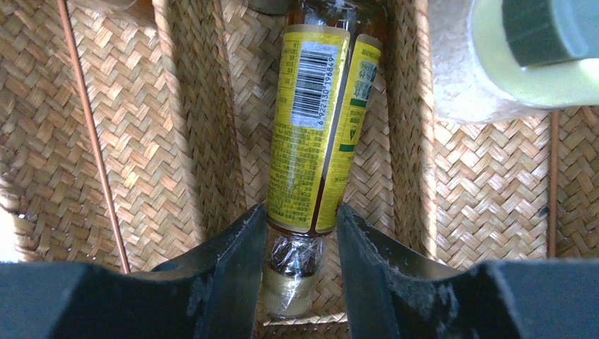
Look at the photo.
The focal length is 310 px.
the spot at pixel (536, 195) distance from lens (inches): 6.4
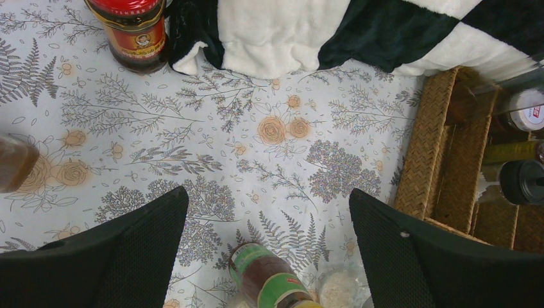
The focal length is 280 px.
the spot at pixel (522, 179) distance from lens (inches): 14.1
